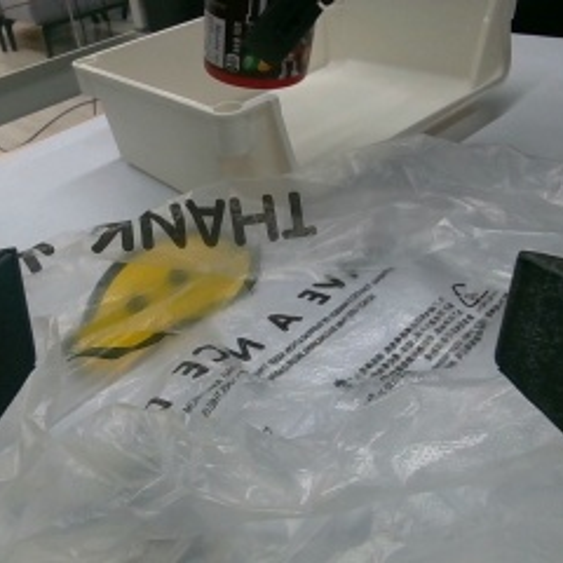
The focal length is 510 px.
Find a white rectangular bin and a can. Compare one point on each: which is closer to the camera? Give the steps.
White rectangular bin: at (411, 55), depth ≈ 45.3 cm
Can: at (235, 66), depth ≈ 28.6 cm
Comparison: 28.6 < 45.3
Answer: can
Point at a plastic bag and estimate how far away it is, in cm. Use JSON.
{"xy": [268, 414], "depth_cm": 20.7}
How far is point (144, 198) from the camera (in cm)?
36.9
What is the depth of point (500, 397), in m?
0.147
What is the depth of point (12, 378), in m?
0.089
